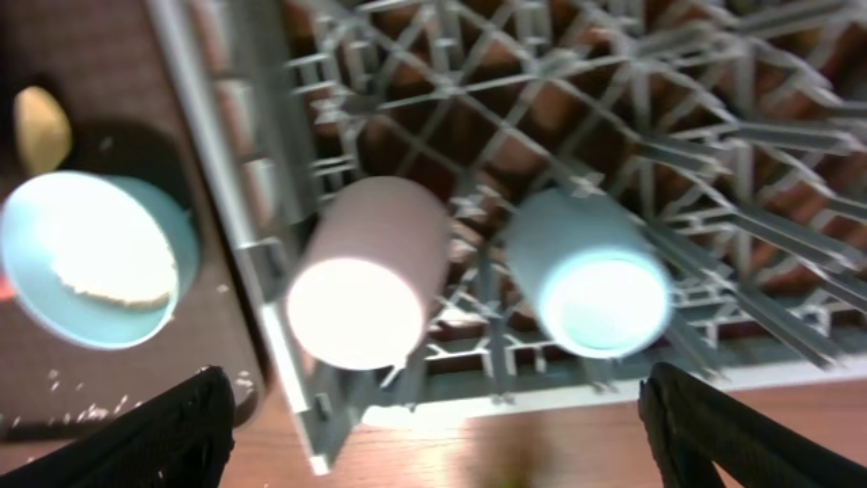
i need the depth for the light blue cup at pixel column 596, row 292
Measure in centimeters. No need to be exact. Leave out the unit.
19
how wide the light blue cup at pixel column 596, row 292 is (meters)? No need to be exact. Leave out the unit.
0.06
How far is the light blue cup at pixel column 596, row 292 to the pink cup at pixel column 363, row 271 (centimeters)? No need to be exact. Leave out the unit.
10
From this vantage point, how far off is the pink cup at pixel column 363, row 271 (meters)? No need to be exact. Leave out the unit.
0.17
